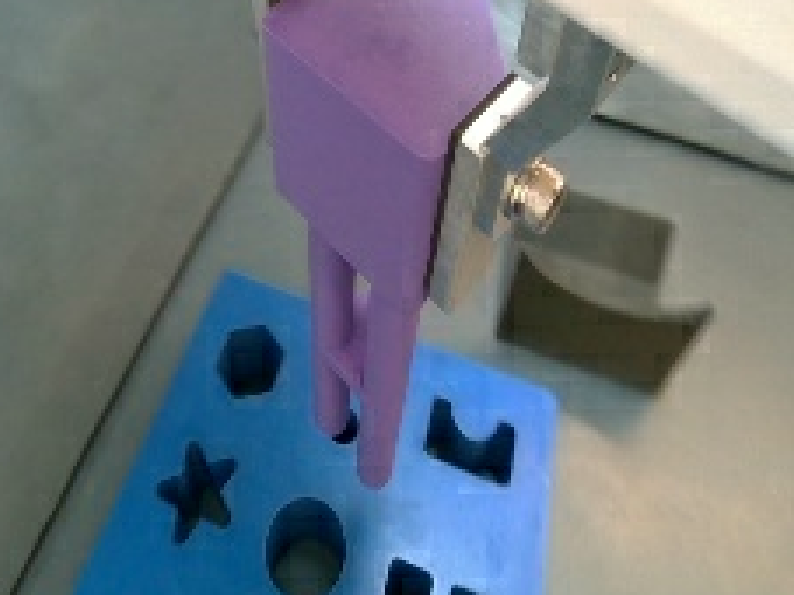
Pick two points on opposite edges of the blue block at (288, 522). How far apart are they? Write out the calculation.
True size ≈ 23.1 cm
Edges: (117, 509), (543, 543)
Apparent size = √((543 − 117)² + (543 − 509)²) = 427 px
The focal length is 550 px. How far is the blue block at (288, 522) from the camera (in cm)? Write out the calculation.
Distance from the camera = focal length × true size / apparent size = 550 × 23.1 / 427 = 29.8 cm
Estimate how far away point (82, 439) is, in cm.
36.3
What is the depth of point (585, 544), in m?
0.342
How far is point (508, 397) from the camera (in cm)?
33.5
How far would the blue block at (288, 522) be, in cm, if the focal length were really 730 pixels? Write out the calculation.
Distance from the camera = focal length × true size / apparent size = 730 × 23.1 / 427 = 39.5 cm
